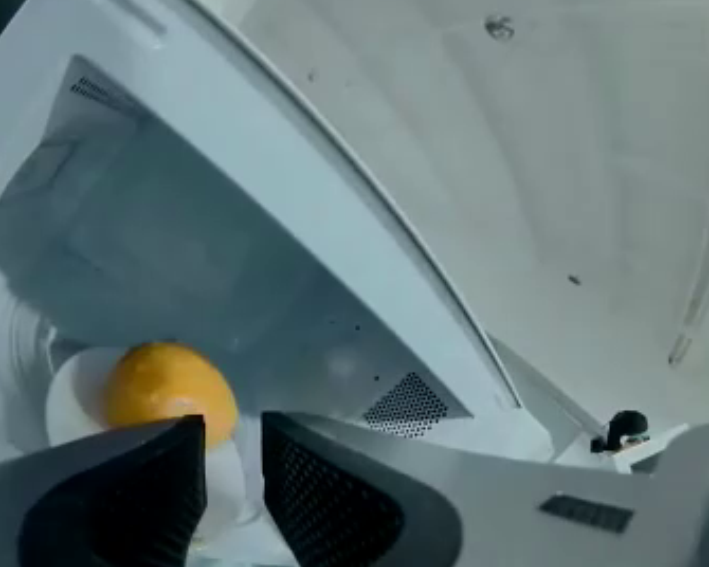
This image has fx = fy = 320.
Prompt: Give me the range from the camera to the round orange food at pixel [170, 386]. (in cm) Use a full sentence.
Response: The camera depth at the round orange food at pixel [170, 386] is 14.4 centimeters.

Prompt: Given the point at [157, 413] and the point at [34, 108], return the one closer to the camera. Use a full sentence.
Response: The point at [157, 413] and the point at [34, 108] differ in depth, and the closer of them is the point at [34, 108].

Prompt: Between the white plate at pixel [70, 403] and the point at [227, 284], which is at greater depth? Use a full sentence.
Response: Seen from the camera, of the white plate at pixel [70, 403] and the point at [227, 284] the further one is the point at [227, 284].

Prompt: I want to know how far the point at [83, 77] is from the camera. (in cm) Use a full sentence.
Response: The distance from the camera to the point at [83, 77] comes out to 5.9 centimeters.

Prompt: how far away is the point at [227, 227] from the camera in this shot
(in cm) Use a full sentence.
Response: Seen from the camera, the point at [227, 227] lies at a depth of 33.4 centimeters.

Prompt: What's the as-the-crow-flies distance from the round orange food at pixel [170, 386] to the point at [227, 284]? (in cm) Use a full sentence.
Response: The point at [227, 284] lies at a distance from the round orange food at pixel [170, 386] of about 23.6 centimeters.

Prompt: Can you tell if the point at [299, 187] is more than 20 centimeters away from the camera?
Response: no

